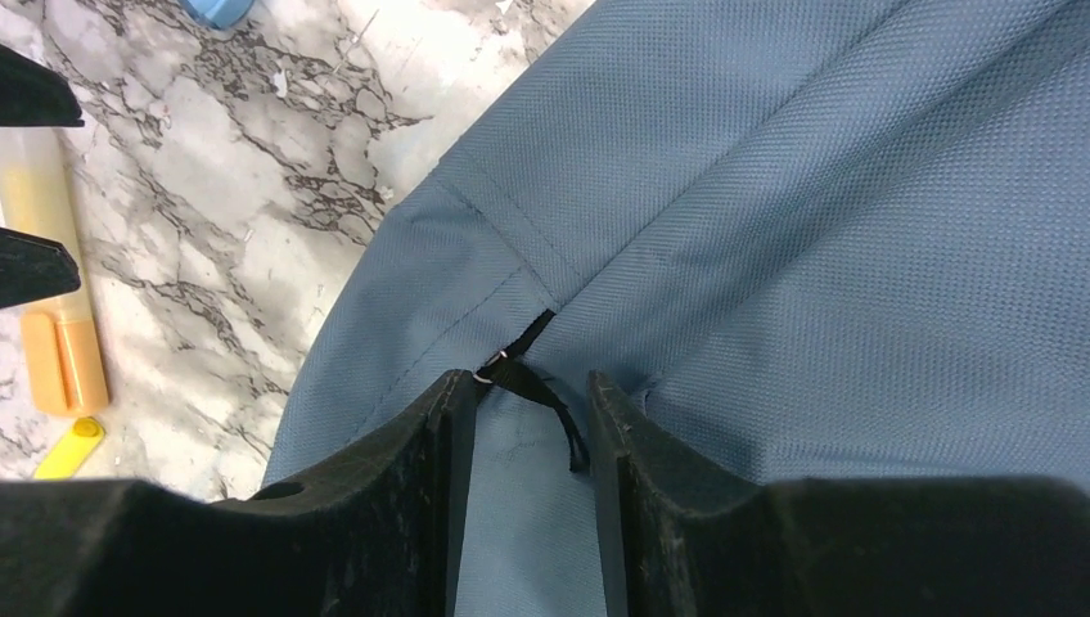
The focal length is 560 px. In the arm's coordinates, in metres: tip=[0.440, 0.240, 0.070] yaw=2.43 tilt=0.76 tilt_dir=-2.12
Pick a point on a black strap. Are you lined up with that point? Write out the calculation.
Black strap: pixel (505, 373)
Going straight down, the gripper lands at: (542, 365)
Gap right in the picture ≈ -0.012 m
Gap up in the picture ≈ -0.003 m
Picture right, in the arm's axes = (cos(yaw), sin(yaw)) = (cos(2.43), sin(2.43)) = (-0.757, 0.653)
Picture up, in the arm's axes = (-sin(yaw), cos(yaw)) = (-0.653, -0.757)
Move = gap right · picture right + gap up · picture up = -0.012 · (-0.757, 0.653) + (-0.003) · (-0.653, -0.757) = (0.011, -0.006) m
New position = tip + move = (0.440, 0.240) + (0.011, -0.006) = (0.451, 0.234) m
Distance to move = √(0.011² + (-0.006)²) = 0.013 m
Lined up (within 0.02 m)? 0.013 < 0.02, so yes
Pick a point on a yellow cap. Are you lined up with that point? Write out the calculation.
Yellow cap: pixel (70, 392)
Going straight down, the gripper lands at: (542, 365)
Gap right in the picture ≈ -0.198 m
Gap up in the picture ≈ -0.020 m
Picture right, in the arm's axes = (cos(yaw), sin(yaw)) = (cos(2.43), sin(2.43)) = (-0.757, 0.653)
Picture up, in the arm's axes = (-sin(yaw), cos(yaw)) = (-0.653, -0.757)
Move = gap right · picture right + gap up · picture up = -0.198 · (-0.757, 0.653) + (-0.020) · (-0.653, -0.757) = (0.163, -0.114) m
New position = tip + move = (0.440, 0.240) + (0.163, -0.114) = (0.603, 0.126) m
Distance to move = √(0.163² + (-0.114)²) = 0.199 m
Lined up (within 0.02 m)? 0.199 ≥ 0.02, so no
